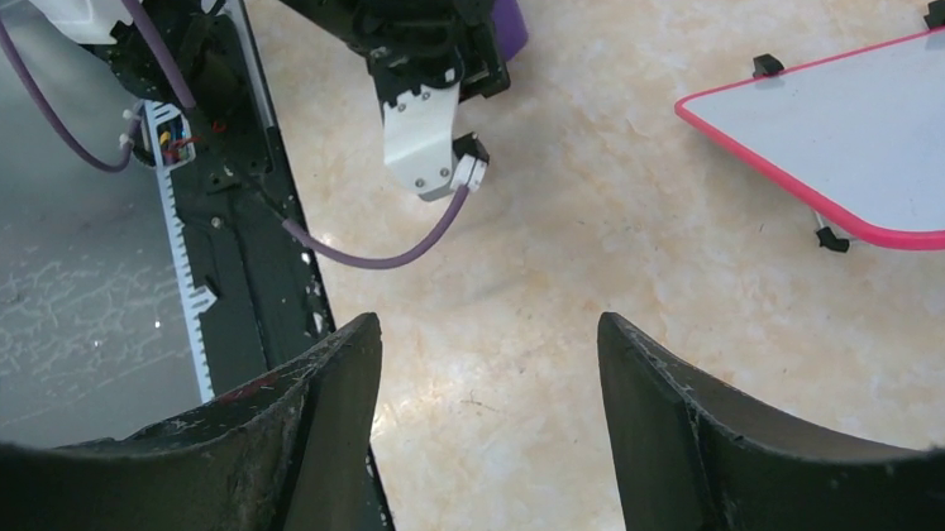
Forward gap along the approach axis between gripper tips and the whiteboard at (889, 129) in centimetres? about 15.0 centimeters
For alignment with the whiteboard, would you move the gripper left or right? right
